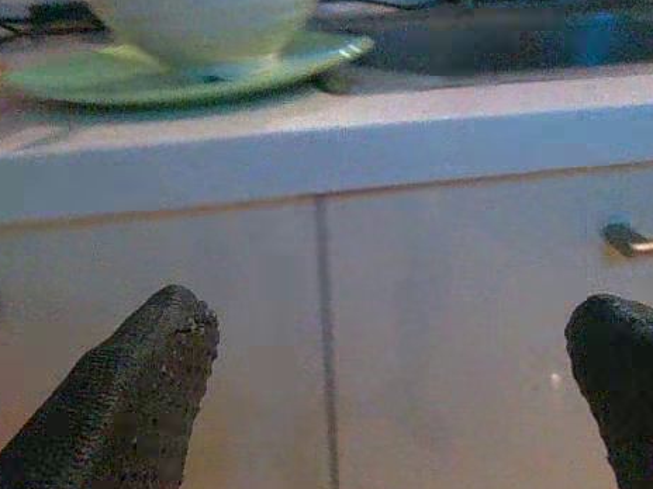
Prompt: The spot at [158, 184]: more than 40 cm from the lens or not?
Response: no

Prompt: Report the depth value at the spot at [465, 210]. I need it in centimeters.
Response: That's 33.2 cm.

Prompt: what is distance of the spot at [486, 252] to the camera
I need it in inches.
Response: That's 13.8 in.

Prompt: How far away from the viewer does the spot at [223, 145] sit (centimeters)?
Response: Estimated at 29.4 cm.

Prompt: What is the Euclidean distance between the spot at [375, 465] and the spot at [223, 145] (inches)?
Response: Close to 11.0 in.

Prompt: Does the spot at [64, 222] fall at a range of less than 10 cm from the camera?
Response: no

